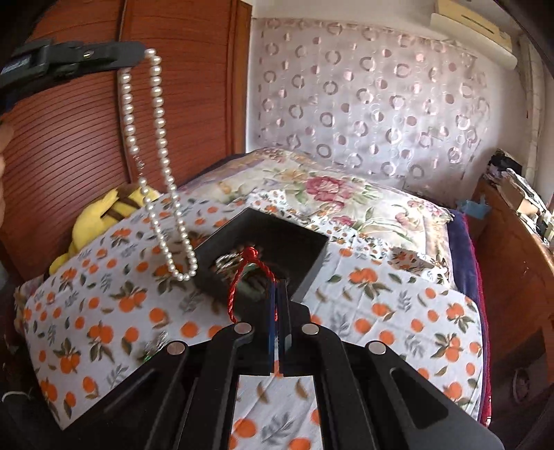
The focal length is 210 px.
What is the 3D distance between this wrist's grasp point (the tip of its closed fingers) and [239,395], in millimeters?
127

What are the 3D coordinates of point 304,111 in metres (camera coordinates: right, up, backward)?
(0.275, 1.187, -1.825)

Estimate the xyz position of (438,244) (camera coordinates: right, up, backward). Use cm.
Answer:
(75.5, -5.1, -78.0)

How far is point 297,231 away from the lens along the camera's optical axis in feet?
0.918

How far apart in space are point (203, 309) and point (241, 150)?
2.242m

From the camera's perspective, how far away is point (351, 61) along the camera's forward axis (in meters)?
1.330

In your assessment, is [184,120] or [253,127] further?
[253,127]

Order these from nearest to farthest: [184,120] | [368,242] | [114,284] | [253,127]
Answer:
[114,284]
[368,242]
[184,120]
[253,127]

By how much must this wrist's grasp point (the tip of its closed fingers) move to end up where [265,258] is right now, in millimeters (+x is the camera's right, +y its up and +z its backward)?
(-16, 1, -174)

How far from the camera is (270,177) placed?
44.74 inches

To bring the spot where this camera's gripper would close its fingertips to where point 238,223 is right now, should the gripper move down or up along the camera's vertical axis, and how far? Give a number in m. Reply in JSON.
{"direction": "up", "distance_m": 0.050}

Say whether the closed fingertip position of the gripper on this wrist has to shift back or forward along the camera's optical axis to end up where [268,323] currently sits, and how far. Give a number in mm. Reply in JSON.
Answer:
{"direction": "back", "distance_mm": 47}

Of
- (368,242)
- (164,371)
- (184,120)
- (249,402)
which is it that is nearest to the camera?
(164,371)

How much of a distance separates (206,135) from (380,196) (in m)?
1.042

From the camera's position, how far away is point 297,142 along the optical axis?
6.711ft

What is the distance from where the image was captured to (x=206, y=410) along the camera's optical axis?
3.9cm

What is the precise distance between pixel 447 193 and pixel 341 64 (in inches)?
60.51

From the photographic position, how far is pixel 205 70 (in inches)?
33.84

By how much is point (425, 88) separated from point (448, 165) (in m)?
0.724

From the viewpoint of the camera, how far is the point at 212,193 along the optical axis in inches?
34.33

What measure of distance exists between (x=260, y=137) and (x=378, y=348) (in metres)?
2.406

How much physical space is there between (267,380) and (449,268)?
875 millimetres

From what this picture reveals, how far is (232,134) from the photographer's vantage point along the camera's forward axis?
128.6cm

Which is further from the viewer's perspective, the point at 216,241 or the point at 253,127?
the point at 253,127

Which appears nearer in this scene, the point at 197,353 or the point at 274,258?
the point at 197,353

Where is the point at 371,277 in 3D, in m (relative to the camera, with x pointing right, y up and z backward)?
(0.139, -0.064, -0.284)

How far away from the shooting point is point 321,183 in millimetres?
1139
